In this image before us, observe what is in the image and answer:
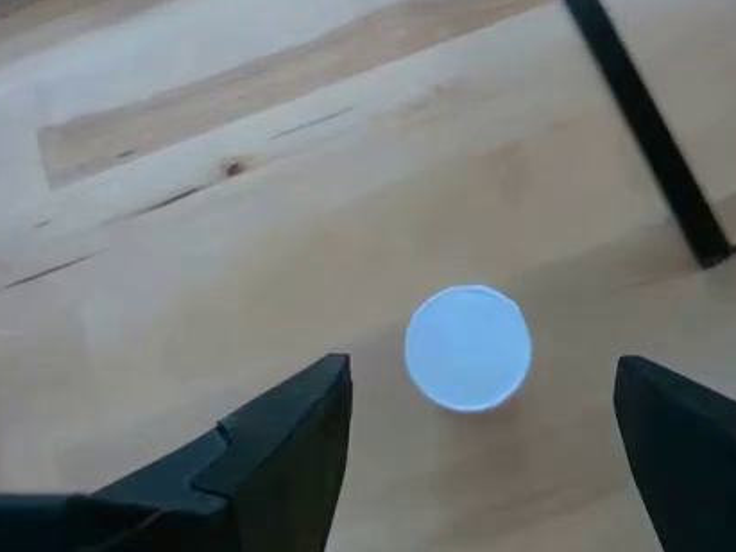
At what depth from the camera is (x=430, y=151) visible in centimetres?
19.3

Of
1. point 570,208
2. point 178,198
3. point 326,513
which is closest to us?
point 326,513

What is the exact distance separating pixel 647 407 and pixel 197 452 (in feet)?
0.22

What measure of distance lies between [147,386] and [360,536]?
3.19 inches

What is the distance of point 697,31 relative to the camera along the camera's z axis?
0.19 metres

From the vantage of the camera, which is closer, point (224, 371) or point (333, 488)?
point (333, 488)

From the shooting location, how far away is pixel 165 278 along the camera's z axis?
198mm

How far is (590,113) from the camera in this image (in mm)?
186

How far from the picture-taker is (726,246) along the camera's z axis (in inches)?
6.58

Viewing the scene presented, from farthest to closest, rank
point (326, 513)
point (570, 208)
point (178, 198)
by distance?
point (178, 198) > point (570, 208) > point (326, 513)

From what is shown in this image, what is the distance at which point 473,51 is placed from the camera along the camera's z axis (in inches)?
7.83

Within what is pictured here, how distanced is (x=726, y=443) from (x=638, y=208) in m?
0.12

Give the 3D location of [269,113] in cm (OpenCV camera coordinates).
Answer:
(-3.3, -5.6, 20.7)

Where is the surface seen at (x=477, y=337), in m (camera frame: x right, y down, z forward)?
(0.023, 0.013, 0.121)

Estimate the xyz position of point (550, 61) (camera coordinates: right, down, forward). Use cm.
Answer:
(6.3, -7.3, 19.3)

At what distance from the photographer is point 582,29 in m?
0.19

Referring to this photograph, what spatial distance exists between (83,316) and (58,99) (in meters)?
0.08

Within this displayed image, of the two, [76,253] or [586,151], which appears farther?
[76,253]

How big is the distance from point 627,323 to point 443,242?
0.204ft

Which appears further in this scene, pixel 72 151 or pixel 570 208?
pixel 72 151

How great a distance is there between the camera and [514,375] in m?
0.12

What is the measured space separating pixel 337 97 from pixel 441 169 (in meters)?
0.04

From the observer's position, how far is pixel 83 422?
0.629ft
